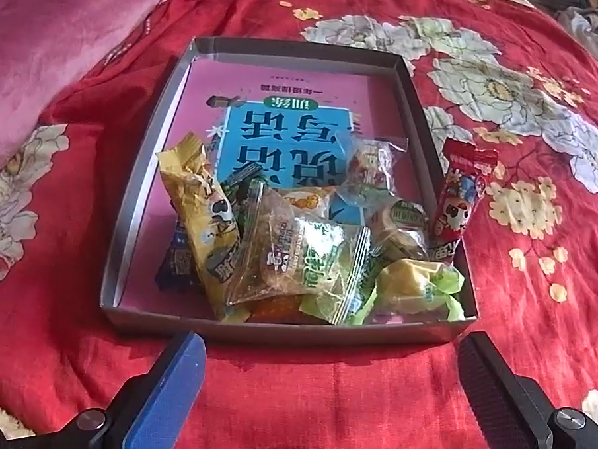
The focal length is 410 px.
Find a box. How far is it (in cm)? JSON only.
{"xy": [261, 81], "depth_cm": 38.4}
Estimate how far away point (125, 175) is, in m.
0.301
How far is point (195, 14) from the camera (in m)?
0.452
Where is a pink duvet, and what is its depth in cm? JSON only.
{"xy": [44, 0], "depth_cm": 32.0}
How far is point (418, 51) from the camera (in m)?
0.469
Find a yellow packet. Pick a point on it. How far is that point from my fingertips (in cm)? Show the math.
Where the fingertips would meet: at (335, 334), depth ~ 13.1 cm
Yellow packet: at (202, 206), depth ~ 19.9 cm
Forward = object depth - fingertip depth = 19.9 - 13.1 = 6.8 cm
Right of the fingertips ~ -6.7 cm
Down from the fingertips ~ -4.6 cm
Straight-line distance = sqrt(forward**2 + right**2 + down**2) = sqrt(6.8**2 + (-6.7)**2 + (-4.6)**2) = 10.6 cm
